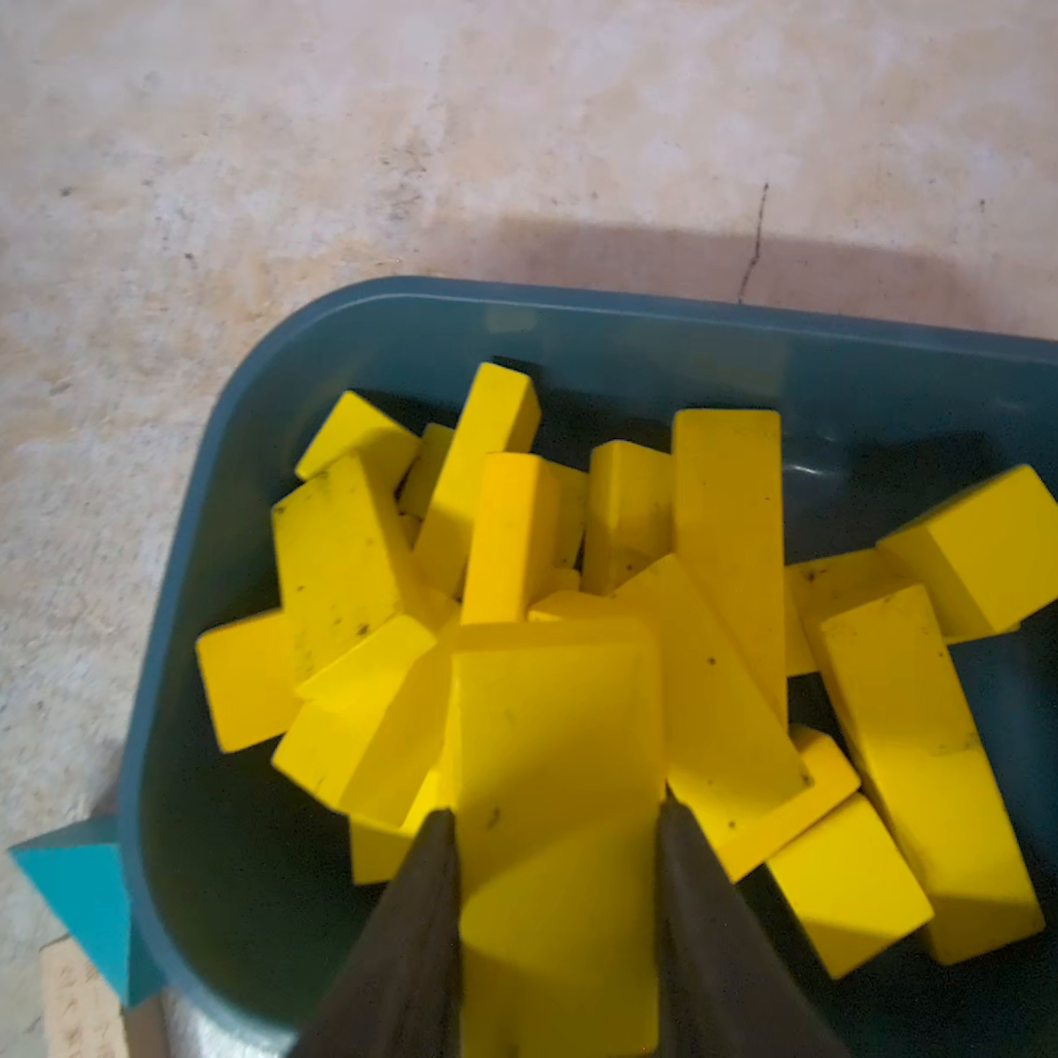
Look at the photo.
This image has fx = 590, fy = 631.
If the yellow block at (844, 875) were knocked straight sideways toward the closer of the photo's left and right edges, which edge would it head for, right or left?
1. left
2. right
2

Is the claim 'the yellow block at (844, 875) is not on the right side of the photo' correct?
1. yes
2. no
2

